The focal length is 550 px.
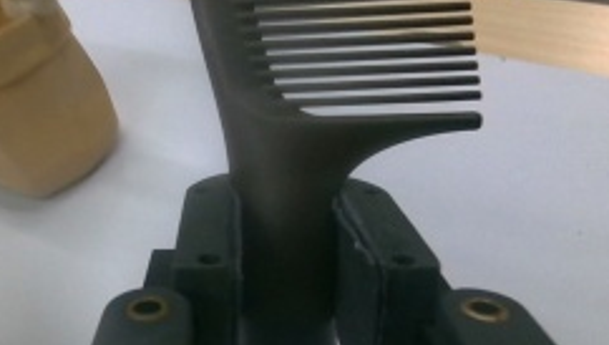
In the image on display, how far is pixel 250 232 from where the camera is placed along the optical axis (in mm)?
88

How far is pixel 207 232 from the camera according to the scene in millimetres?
81

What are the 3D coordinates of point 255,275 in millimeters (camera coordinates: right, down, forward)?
(-8, 17, 88)

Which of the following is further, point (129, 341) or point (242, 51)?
point (242, 51)

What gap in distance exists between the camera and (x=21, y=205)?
234 mm

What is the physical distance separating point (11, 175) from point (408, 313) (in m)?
0.202

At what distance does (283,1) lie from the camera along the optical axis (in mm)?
82

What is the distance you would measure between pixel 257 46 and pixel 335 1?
0.043 ft

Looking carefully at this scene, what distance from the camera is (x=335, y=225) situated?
8.9cm

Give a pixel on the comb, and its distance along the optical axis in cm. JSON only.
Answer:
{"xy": [356, 11], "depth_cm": 8.2}

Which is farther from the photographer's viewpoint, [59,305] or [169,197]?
[169,197]

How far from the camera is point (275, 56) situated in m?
0.082

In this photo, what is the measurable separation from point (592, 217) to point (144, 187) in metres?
0.176

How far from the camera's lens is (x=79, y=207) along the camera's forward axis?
231 millimetres

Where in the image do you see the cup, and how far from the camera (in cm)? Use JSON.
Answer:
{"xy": [8, 101], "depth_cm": 20.2}

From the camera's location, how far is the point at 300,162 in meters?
0.081

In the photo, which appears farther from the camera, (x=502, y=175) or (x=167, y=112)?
(x=167, y=112)

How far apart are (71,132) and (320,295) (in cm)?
17.5

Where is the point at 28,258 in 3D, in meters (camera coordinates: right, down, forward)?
(-0.114, 0.035, 0.213)
